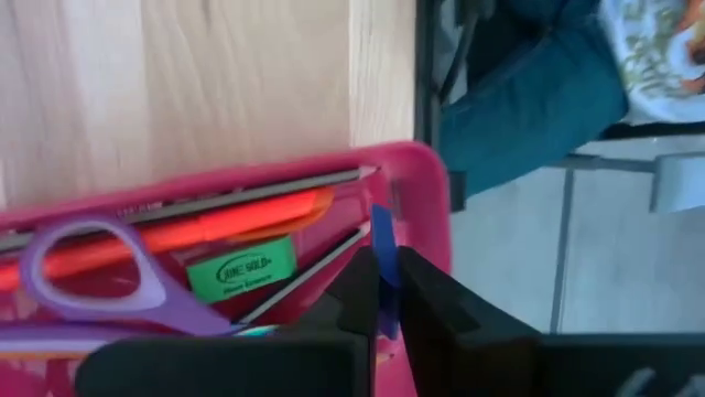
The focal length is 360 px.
est. distance the spot at (295,103) to the spot at (160,105) (cm) = 6.0
camera depth of the spot at (621,227) (cm) = 205.8
the spot at (548,189) vs the spot at (315,92) nearer = spot at (315,92)
depth of the spot at (313,116) (cm) = 18.2
Euclidean distance the spot at (313,116) to the spot at (315,92) (cm) = 1.2
more distant: the spot at (160,105) or the spot at (333,148) = spot at (333,148)
the spot at (295,103) depth (from camera) (cm) = 17.6
